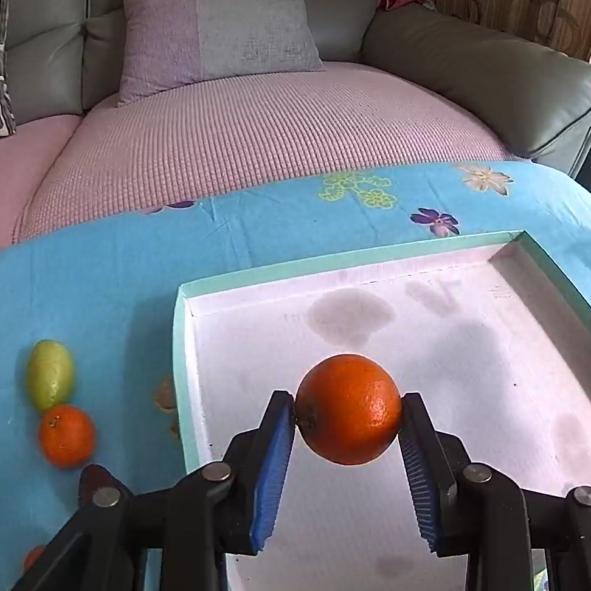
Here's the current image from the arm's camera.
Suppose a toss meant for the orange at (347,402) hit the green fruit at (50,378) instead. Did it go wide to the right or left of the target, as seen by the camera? Left
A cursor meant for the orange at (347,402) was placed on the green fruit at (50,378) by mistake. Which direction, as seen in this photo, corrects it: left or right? Right
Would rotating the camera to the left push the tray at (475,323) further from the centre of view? Yes
